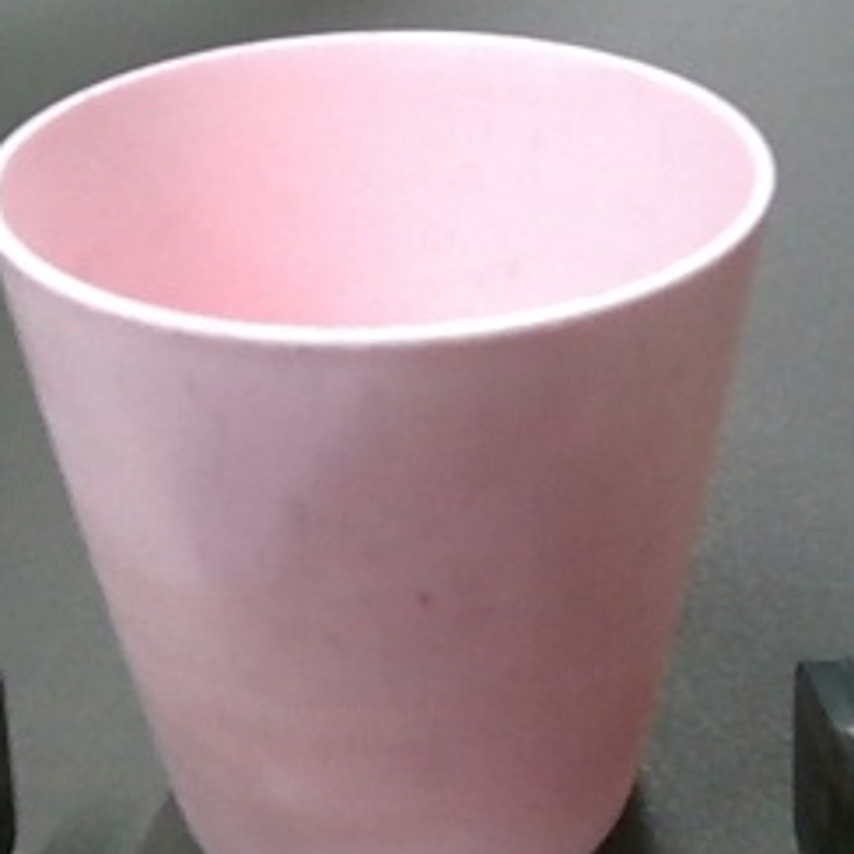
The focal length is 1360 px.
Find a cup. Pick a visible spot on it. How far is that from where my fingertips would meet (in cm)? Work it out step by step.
Where the fingertips would meet: at (409, 754), depth: about 16.4 cm
Cup: at (369, 505), depth: about 10.9 cm
Forward = object depth - fingertip depth = 10.9 - 16.4 = -5.5 cm
Right of the fingertips: about 0.0 cm
Down from the fingertips: about -4.1 cm
Distance = sqrt(forward^2 + right^2 + down^2) = sqrt((-5.5)^2 + 0.0^2 + (-4.1)^2) = 6.9 cm
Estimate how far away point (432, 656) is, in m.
0.120
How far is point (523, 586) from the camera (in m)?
0.118
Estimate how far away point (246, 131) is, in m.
0.161
